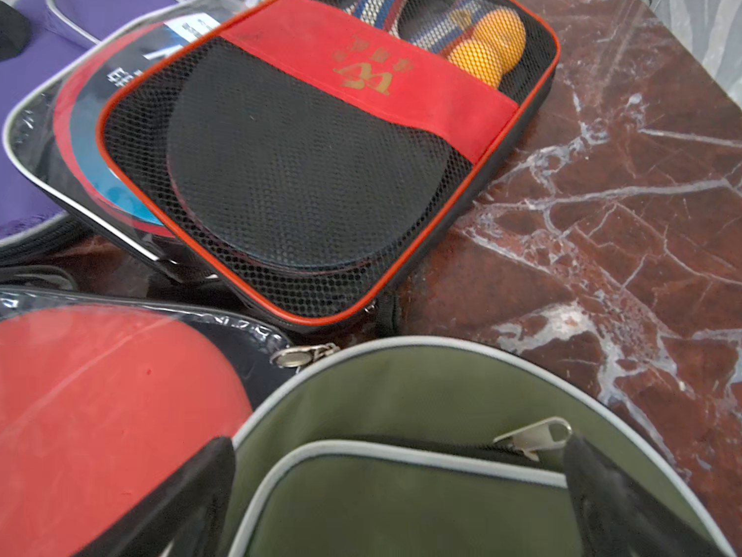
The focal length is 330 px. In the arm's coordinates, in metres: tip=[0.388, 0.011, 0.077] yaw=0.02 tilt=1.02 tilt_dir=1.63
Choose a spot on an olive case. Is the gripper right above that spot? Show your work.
Olive case: pixel (394, 509)
Going straight down, the gripper lands at: (403, 458)
Error right in the image ≈ -0.003 m
Error up in the image ≈ -0.015 m
Image right, in the arm's axes = (cos(yaw), sin(yaw)) = (cos(0.02), sin(0.02)) = (1.000, 0.020)
Image up, in the arm's axes = (-sin(yaw), cos(yaw)) = (-0.020, 1.000)
Move = error right × image right + error up × image up = -0.003 × (1.000, 0.020) + (-0.015) × (-0.020, 1.000) = (-0.003, -0.015) m
Goal = tip + move = (0.388, 0.011) + (-0.003, -0.015) = (0.385, -0.004) m
Length of the move = √((-0.003)² + (-0.015)²) = 0.015 m
Lined up (within 0.02 m)? 0.015 < 0.02, so yes
